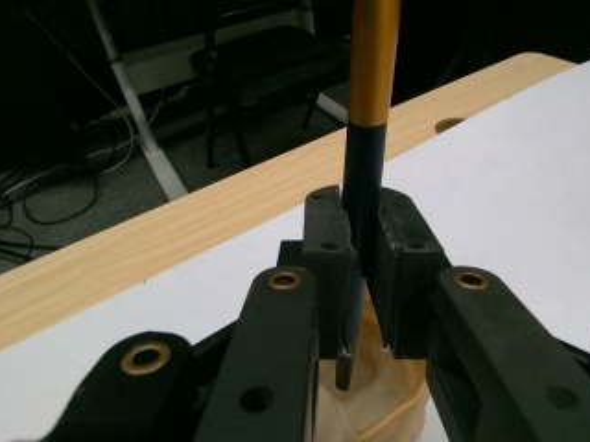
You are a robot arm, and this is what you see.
| how much farther pixel (17, 273) is than the tan cup at (371, 406) (inches) | 5.8 |
| how much farther pixel (131, 155) is than pixel (393, 398) (inches) | 58.3 |
| how much farther pixel (172, 98) is than the pencil-like stick at (367, 139) (inches) | 72.6 |
| farther item, pixel (393, 323) vs pixel (517, 334) | pixel (393, 323) |
| pixel (244, 417) range from camera (inches) | 1.9 |
